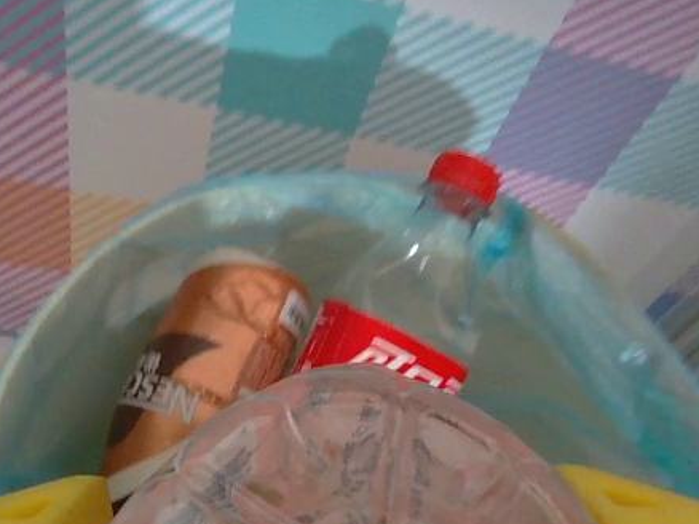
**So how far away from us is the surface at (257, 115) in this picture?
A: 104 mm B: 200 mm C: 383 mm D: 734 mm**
C

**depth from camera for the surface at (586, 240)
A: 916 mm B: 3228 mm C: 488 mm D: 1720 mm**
C

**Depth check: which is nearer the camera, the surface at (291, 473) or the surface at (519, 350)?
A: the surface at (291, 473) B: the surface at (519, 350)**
A

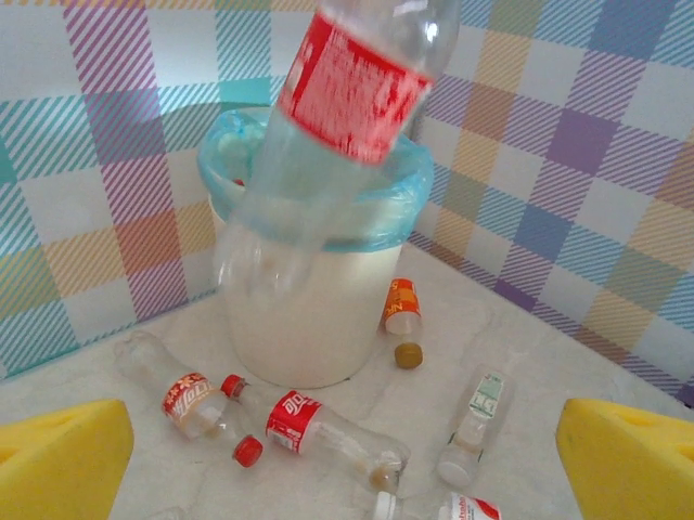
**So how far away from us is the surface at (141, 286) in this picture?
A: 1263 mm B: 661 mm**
B

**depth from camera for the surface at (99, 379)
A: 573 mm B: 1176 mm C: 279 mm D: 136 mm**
A

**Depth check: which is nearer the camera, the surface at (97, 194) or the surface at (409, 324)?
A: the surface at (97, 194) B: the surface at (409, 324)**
A

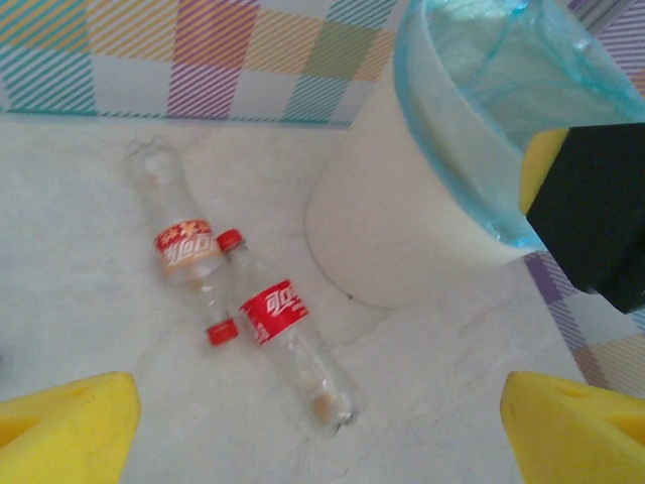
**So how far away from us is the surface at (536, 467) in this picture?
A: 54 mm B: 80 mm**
B

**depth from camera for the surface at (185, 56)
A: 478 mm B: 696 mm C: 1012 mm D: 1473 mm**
A

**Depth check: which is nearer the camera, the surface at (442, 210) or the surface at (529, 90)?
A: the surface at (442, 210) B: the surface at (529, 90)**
A

